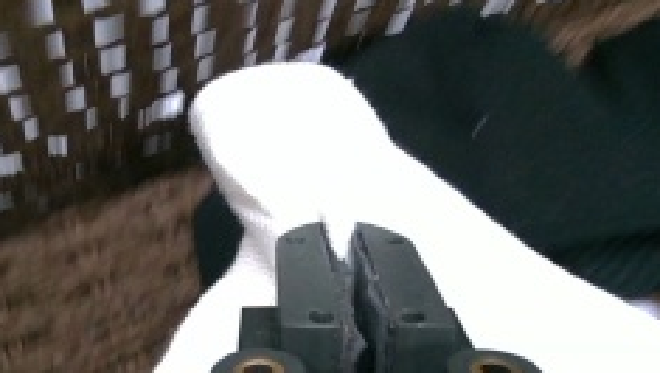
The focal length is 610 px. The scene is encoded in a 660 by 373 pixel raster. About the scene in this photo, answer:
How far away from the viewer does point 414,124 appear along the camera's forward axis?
0.160 metres

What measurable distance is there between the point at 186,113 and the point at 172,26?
3.8 centimetres

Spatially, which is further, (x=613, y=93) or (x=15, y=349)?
(x=613, y=93)

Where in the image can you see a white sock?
(551, 326)

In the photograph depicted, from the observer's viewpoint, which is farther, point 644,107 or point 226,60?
point 644,107

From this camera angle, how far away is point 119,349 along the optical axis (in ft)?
0.490

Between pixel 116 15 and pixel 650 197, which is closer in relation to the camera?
pixel 116 15

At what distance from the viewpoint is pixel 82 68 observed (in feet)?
0.489

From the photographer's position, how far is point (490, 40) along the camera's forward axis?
0.179m

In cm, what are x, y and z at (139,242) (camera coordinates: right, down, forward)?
(-5.3, 1.6, 16.6)

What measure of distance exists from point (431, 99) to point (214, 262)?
0.071m

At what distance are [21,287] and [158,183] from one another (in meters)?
0.048

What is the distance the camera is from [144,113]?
17.6 cm

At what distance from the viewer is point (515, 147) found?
168 millimetres

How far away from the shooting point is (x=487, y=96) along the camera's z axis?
17.2cm

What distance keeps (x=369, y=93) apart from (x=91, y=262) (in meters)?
0.087

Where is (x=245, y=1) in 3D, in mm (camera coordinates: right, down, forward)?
(-22, -48, 161)

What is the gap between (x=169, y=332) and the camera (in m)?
0.153
